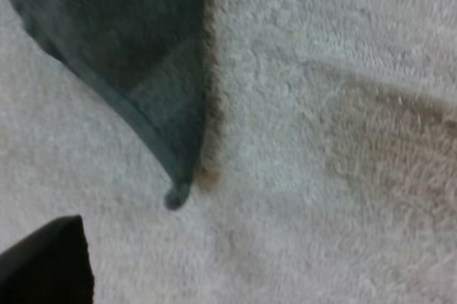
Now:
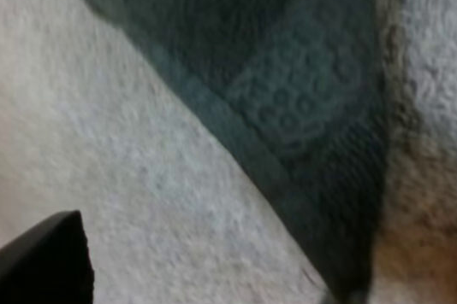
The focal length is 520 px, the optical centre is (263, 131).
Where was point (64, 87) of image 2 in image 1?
[1, 93]
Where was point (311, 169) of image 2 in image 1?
[168, 133]
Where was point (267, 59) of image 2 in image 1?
[149, 81]
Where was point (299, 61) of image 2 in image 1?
[164, 82]
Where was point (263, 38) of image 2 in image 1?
[147, 70]
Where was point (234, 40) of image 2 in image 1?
[132, 70]
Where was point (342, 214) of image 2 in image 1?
[182, 155]
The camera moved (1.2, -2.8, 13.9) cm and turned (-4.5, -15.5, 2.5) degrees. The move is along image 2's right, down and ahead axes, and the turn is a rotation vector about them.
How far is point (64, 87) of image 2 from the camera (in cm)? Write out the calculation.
Same point in image 1: (1, 93)
Lens distortion: small
With the camera's turn undone = (1, 93) rotated by (4.5, 15.5, -2.5) degrees = (156, 64)
Parallax in x = 156 - 64 = 92 px
Pixels from centre = 156 - 263 = -107 px
Depth = (focal length · move right - pixels from centre · move ahead) / parallax = (520 · 1.2 - (-107) · 13.9) / 92 = (624 - (-1487.3)) / 92 = 2111.3 / 92 = 22.9 cm
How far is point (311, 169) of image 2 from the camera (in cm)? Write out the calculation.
Same point in image 1: (168, 133)
Lens distortion: small
With the camera's turn undone = (168, 133) rotated by (4.5, 15.5, -2.5) degrees = (309, 93)
Parallax in y = 93 - 169 = -76 px
Pixels from centre = 93 - 131 = -38 px
Depth = (focal length · move down - pixels from centre · move ahead) / parallax = (520 · (-2.8) - (-38) · 13.9) / (-76) = (-1456 - (-528.2)) / (-76) = -927.8 / (-76) = 12.2 cm
